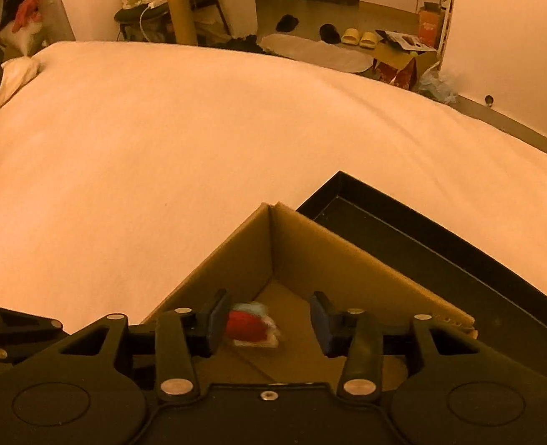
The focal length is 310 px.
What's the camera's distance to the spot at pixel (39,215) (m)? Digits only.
0.358

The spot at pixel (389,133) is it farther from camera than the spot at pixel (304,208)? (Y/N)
Y

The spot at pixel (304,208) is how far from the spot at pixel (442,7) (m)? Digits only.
1.676

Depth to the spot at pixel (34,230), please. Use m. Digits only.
0.342

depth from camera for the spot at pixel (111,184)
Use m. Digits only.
0.381

